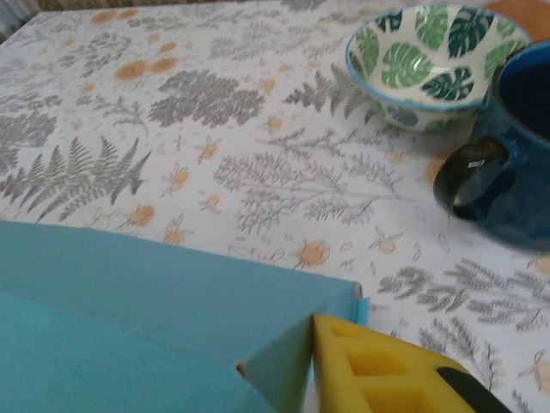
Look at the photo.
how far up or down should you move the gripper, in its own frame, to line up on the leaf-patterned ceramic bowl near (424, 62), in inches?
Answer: up: 2.5 in
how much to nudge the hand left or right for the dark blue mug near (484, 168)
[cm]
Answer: right: 9.2 cm
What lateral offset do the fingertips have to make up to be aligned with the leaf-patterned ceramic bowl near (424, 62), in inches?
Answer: right: 5.0 in
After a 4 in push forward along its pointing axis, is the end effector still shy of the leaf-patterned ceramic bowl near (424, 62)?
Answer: yes
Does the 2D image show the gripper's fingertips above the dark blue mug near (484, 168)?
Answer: no
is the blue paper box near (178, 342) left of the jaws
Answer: yes
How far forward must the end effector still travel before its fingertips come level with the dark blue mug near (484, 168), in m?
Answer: approx. 0.073 m
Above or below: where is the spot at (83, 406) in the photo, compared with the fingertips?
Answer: below
